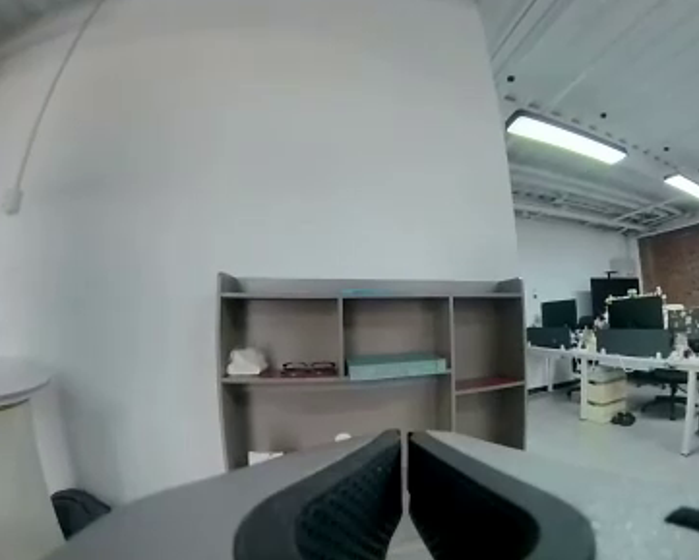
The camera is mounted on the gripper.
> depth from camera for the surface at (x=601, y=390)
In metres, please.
The surface at (x=601, y=390) sits about 2.169 metres away.
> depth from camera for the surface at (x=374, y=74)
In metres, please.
The surface at (x=374, y=74) sits about 0.991 metres away.
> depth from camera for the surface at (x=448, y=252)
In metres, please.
The surface at (x=448, y=252) sits about 0.927 metres away.
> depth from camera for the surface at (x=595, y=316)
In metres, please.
The surface at (x=595, y=316) sits about 3.479 metres away.
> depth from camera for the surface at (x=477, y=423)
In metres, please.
The surface at (x=477, y=423) sits about 0.863 metres away.
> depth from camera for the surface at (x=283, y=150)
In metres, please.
The surface at (x=283, y=150) sits about 0.916 metres away.
